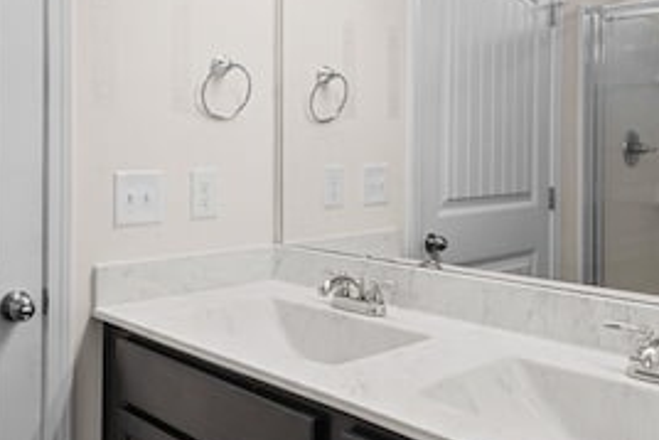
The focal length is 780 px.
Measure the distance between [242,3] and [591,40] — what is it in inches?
34.6

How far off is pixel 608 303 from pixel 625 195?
20cm

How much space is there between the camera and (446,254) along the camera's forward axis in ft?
5.71

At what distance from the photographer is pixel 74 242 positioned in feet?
5.43

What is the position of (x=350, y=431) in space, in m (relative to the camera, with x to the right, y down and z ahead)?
(0.03, 0.31, 1.19)

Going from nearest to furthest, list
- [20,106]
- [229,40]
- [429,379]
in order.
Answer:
[429,379], [20,106], [229,40]

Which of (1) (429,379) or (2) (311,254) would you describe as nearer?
(1) (429,379)

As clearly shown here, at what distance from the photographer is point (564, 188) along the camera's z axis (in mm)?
1513

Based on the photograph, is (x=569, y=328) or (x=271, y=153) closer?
(x=569, y=328)

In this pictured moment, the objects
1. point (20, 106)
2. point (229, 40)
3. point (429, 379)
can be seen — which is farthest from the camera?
point (229, 40)

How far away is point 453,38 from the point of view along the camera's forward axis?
5.56 feet

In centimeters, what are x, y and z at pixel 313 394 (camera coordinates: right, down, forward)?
(-3, 26, 122)

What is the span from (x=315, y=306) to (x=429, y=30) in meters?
0.68

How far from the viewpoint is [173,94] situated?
1.80 metres

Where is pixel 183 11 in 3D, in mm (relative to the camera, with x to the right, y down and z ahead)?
(-351, -501, 1791)

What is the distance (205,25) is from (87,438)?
983 millimetres

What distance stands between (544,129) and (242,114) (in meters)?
0.77

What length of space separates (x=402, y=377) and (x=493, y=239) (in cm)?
49

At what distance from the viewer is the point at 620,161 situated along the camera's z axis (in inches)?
56.9

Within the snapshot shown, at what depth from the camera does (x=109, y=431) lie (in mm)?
1721

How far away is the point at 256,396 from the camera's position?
1.33 meters

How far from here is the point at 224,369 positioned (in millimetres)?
1401
